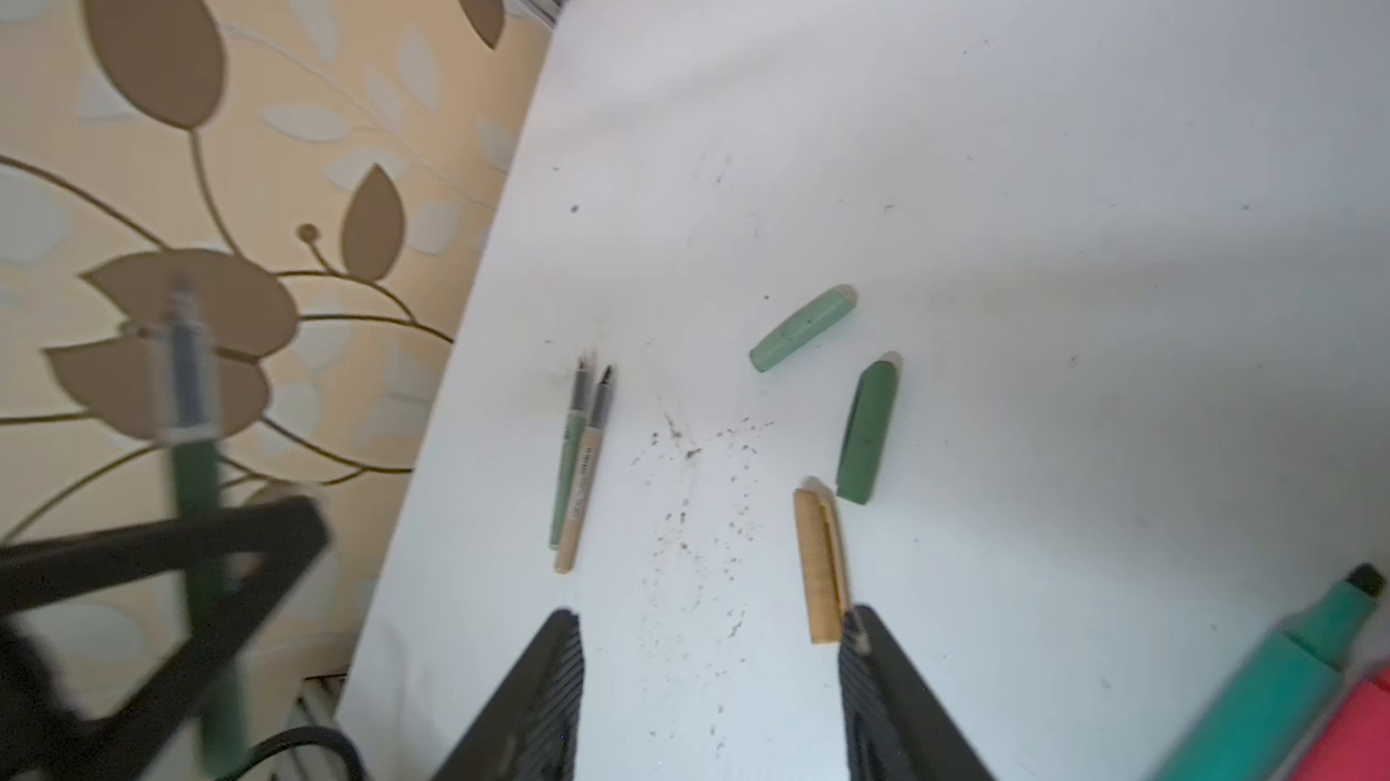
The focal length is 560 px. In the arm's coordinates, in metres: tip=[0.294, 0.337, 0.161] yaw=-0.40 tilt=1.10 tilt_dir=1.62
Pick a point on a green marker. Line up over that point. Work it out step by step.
Green marker: at (1281, 693)
Going straight down, the gripper lands at: (987, 638)
Gap right in the image ≈ 0.072 m
Gap up in the image ≈ -0.011 m
Image right, in the arm's axes = (cos(yaw), sin(yaw)) = (cos(-0.40), sin(-0.40)) = (0.921, -0.389)
Image up, in the arm's axes = (-sin(yaw), cos(yaw)) = (0.389, 0.921)
Move = gap right × image right + gap up × image up = 0.072 × (0.921, -0.389) + (-0.011) × (0.389, 0.921) = (0.062, -0.038) m
Goal = tip + move = (0.294, 0.337) + (0.062, -0.038) = (0.356, 0.299) m
Distance to move = √(0.062² + (-0.038)²) = 0.073 m
Lined up to begin with (within 0.02 m)? 0.073 ≥ 0.02, so no
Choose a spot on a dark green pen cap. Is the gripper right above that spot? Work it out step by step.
Dark green pen cap: at (881, 378)
Going straight down, the gripper lands at: (987, 638)
Gap right in the image ≈ -0.022 m
Gap up in the image ≈ 0.096 m
Image right, in the arm's axes = (cos(yaw), sin(yaw)) = (cos(-0.40), sin(-0.40)) = (0.921, -0.389)
Image up, in the arm's axes = (-sin(yaw), cos(yaw)) = (0.389, 0.921)
Move = gap right × image right + gap up × image up = -0.022 × (0.921, -0.389) + 0.096 × (0.389, 0.921) = (0.017, 0.097) m
Goal = tip + move = (0.294, 0.337) + (0.017, 0.097) = (0.311, 0.434) m
Distance to move = √(0.017² + 0.097²) = 0.098 m
Lined up (within 0.02 m)? 0.098 ≥ 0.02, so no
